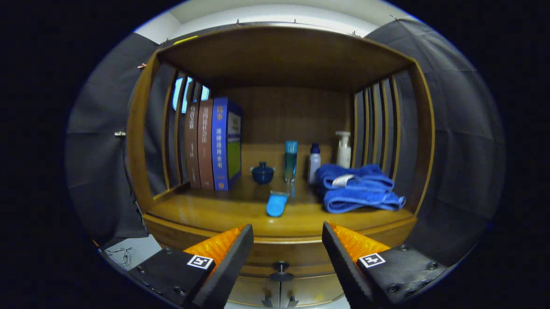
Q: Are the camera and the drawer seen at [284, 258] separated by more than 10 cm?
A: Yes
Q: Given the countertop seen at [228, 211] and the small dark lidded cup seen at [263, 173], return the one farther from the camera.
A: small dark lidded cup
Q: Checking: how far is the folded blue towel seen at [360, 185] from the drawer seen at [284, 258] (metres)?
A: 0.20
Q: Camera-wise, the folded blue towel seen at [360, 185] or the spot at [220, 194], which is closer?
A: folded blue towel seen at [360, 185]
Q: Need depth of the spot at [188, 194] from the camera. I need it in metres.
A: 0.32
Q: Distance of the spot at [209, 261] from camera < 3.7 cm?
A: No
